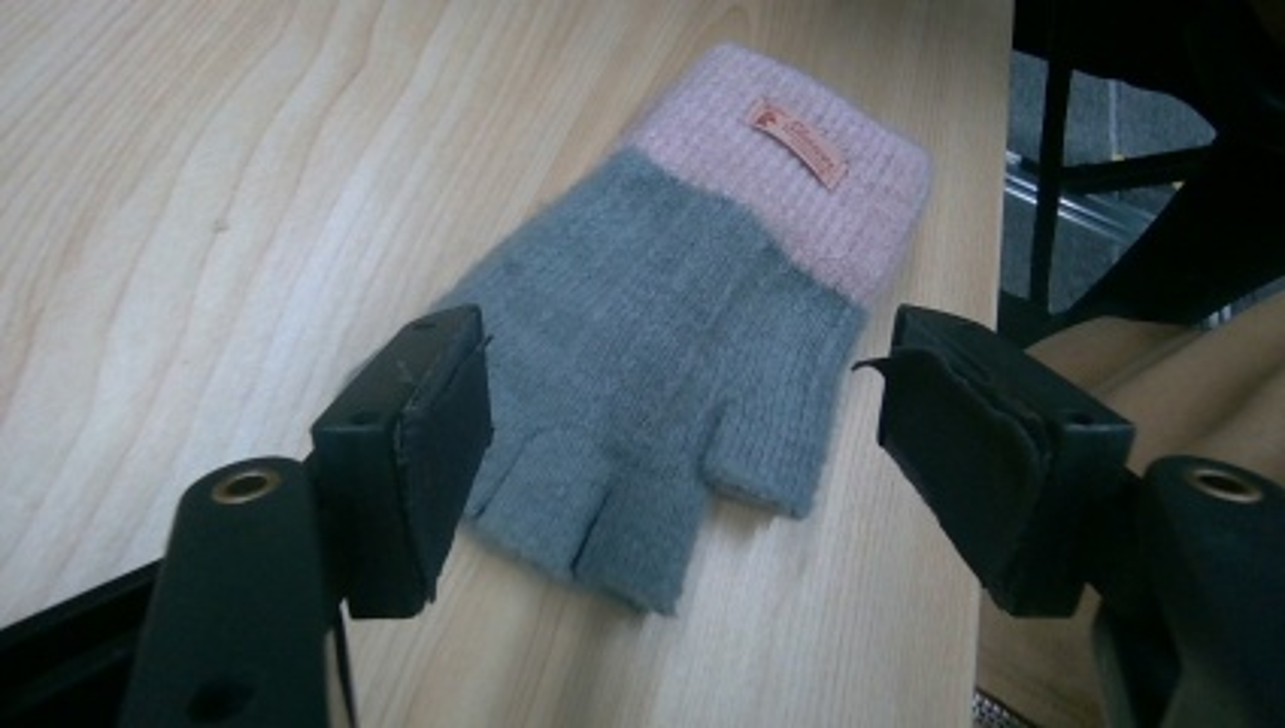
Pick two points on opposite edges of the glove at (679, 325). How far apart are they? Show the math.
Actual size: about 10.7 cm
Edges: (488, 254), (841, 385)
Apparent size = sqrt((841 - 488)^2 + (385 - 254)^2) = 377 px
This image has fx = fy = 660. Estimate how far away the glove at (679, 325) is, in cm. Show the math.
Distance from the camera = focal length * actual size / apparent size = 660 * 10.7 / 377 = 18.7 cm
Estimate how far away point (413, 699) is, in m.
0.15
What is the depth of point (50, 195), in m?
0.17
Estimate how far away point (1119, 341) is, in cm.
27.7
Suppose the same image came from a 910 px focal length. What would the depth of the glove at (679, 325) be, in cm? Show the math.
Distance from the camera = focal length * actual size / apparent size = 910 * 10.7 / 377 = 25.8 cm
